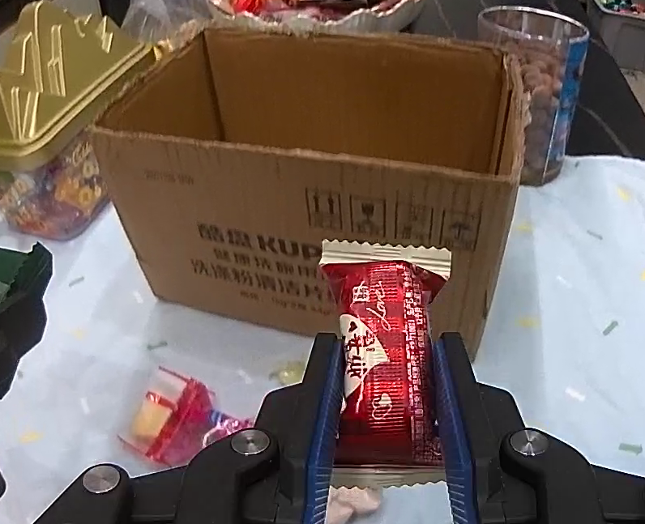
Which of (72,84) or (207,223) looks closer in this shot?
(207,223)

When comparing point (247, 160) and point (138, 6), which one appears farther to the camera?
point (138, 6)

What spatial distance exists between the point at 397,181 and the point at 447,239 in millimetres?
39

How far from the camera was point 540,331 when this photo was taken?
0.31 m

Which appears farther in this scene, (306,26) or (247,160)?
(306,26)

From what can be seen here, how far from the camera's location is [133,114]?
29.4 cm

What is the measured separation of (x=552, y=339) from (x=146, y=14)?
1.835ft

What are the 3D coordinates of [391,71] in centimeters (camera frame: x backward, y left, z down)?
(-32.3, -4.6, -13.0)

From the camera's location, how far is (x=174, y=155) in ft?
0.80

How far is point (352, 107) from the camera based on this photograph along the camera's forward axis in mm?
354

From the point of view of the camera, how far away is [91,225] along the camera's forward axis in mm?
432

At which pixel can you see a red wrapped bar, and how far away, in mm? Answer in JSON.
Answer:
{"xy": [386, 352], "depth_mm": 111}

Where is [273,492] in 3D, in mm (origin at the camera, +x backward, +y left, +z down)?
(-72, 8, 36)

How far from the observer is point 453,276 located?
0.795 ft

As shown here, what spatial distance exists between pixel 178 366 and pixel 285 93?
0.697 feet

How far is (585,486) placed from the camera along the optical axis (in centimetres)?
6.0

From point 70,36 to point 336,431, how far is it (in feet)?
1.45

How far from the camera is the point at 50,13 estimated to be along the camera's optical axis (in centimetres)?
36.8
